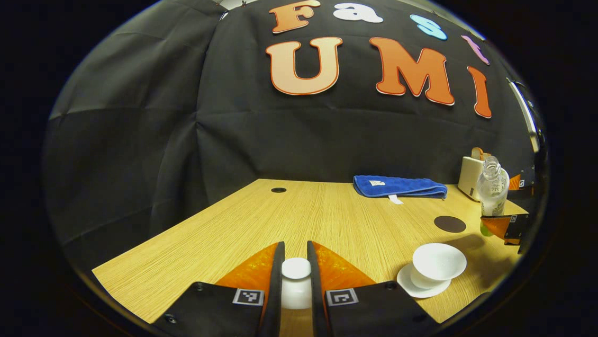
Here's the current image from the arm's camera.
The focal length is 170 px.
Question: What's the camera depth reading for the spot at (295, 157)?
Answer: ~27.4 inches.

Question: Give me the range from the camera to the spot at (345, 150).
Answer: ~25.8 inches.

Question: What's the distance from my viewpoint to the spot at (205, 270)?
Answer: ~7.0 inches.

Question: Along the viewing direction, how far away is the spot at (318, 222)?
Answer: ~14.9 inches.

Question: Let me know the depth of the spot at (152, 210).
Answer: ~16.3 inches.

